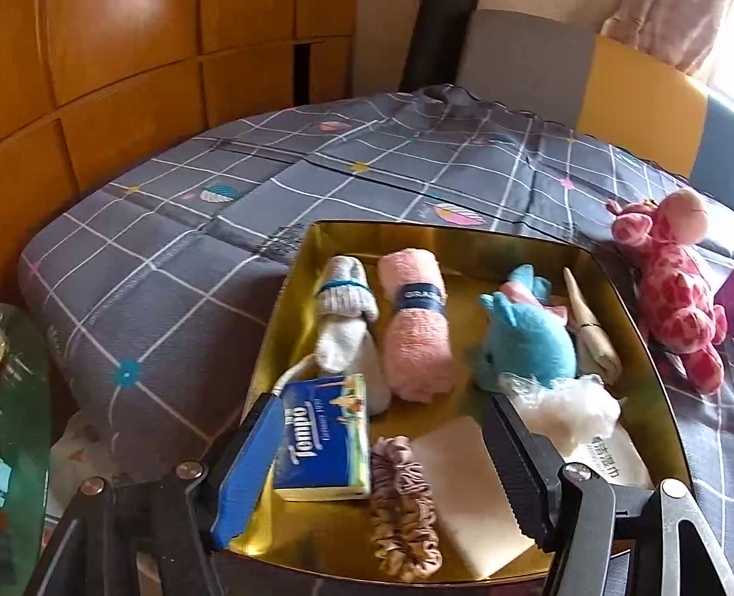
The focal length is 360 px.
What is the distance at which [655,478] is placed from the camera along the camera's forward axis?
164mm

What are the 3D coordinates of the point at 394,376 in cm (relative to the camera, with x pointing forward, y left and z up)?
(22.7, -1.8, -5.0)

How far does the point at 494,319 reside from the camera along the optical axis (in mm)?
217

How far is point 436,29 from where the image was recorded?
2.883ft

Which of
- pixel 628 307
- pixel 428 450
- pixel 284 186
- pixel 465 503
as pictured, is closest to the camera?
pixel 465 503

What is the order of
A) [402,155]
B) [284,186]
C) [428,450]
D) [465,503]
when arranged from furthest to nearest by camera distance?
1. [402,155]
2. [284,186]
3. [428,450]
4. [465,503]

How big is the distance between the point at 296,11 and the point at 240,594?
127.2 centimetres

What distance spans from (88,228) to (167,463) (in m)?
0.392

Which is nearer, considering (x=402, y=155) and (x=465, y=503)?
(x=465, y=503)

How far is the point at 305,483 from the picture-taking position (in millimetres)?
170

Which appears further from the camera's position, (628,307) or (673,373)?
(628,307)

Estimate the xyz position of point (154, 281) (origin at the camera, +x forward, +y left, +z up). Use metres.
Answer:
(0.320, 0.217, 0.017)

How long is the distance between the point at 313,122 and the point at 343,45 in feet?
2.408

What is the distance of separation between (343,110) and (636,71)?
82.1 centimetres

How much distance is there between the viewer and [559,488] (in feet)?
0.213

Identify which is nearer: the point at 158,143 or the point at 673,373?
the point at 673,373

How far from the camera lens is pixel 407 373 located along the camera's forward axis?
22.3 centimetres

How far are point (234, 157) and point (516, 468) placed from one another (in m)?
0.616

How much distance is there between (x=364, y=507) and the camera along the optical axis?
18.7cm

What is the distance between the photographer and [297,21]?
86.1cm

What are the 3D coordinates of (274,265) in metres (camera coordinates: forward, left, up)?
(0.347, 0.091, 0.032)

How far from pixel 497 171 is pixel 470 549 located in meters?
0.524

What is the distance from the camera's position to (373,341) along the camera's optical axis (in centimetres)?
25.9
